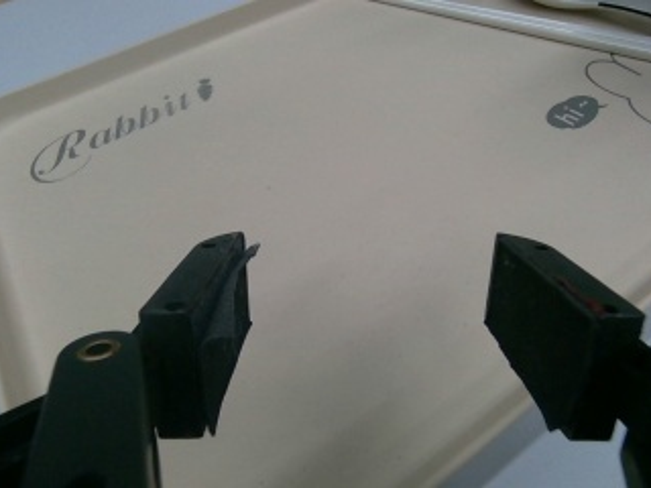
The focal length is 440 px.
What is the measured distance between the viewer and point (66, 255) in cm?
18.6

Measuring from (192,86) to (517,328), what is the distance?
0.726 feet

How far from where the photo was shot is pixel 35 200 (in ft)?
0.672

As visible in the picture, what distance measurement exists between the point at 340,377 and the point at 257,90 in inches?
6.47

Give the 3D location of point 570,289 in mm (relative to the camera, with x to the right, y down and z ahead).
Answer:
(42, 8, 75)

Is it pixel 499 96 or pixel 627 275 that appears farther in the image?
pixel 499 96

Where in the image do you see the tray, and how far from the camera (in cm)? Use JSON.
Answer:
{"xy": [354, 153], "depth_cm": 21.0}

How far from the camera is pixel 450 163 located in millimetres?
203

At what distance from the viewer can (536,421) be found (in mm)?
138

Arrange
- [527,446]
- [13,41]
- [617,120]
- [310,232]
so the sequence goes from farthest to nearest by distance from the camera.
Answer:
1. [13,41]
2. [617,120]
3. [310,232]
4. [527,446]

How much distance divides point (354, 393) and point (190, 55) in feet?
0.725

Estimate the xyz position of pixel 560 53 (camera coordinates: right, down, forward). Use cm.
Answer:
(13.1, -10.6, 24.4)

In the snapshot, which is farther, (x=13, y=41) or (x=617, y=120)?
(x=13, y=41)

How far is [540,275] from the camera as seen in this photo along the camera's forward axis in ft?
0.266

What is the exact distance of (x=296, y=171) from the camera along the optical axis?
0.205 metres

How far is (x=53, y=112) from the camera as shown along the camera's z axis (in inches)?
9.47

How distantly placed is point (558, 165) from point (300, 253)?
4.86 inches

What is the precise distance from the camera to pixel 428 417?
0.140 metres
